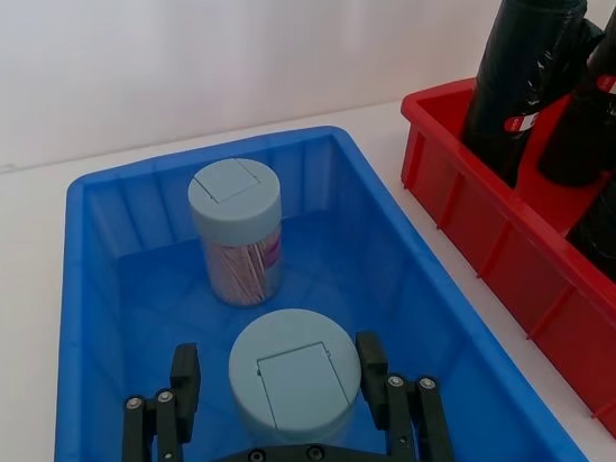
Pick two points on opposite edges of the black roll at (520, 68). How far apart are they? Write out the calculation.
Physical size ≈ 4.8 cm
Edge pixels: (485, 52), (567, 91)
Apparent size = √((567 − 485)² + (91 − 52)²) = 91 px
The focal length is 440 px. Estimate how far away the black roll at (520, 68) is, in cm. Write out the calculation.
Depth = focal length × physical size ÷ apparent size = 440 × 4.8 ÷ 91 = 23.2 cm
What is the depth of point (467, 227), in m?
0.286
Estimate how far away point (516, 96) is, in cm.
23.7
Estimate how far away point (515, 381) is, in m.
0.164
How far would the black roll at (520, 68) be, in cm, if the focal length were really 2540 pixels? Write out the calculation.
Depth = focal length × physical size ÷ apparent size = 2540 × 4.8 ÷ 91 = 134.0 cm
